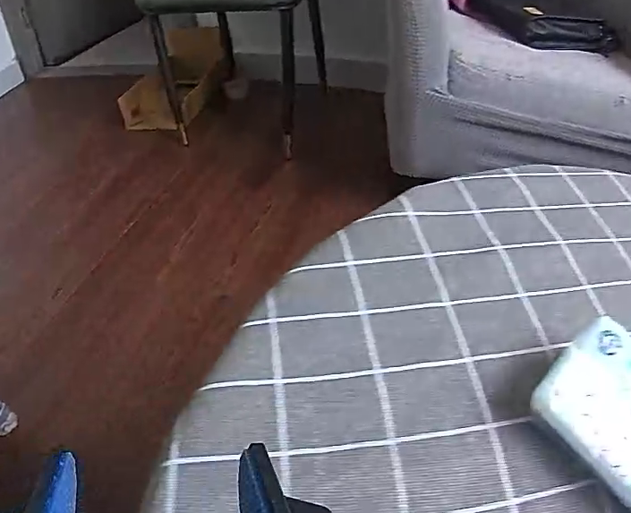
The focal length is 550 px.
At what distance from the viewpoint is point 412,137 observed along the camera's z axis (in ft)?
3.41

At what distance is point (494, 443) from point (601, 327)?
68 millimetres

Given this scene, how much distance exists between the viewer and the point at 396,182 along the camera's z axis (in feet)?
4.19

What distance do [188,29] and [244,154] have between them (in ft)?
2.00

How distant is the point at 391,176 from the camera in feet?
4.27

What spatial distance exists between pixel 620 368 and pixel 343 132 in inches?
52.40

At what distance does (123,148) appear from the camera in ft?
4.79

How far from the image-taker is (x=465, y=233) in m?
0.29

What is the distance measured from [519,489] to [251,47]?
5.615 ft

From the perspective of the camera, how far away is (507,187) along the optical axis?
320mm

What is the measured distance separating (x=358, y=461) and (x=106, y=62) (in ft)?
7.31

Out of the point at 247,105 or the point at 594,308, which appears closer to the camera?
the point at 594,308

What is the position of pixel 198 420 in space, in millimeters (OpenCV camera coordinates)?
(-43, 62, 197)

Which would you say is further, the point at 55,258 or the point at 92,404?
the point at 55,258

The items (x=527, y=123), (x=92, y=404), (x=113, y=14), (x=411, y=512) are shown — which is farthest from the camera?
(x=113, y=14)

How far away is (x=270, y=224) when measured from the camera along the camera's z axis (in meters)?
1.16

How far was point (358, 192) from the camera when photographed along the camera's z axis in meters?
1.25

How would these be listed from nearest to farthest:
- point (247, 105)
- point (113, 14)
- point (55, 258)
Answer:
point (55, 258), point (247, 105), point (113, 14)

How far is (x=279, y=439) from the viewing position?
0.19 m

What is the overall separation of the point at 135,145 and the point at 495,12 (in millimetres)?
1013

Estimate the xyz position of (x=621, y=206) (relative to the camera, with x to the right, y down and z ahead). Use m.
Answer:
(0.200, -0.036, 0.313)

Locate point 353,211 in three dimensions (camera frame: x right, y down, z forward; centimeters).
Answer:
(8.3, -9.6, 119.3)

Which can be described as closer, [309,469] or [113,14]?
[309,469]
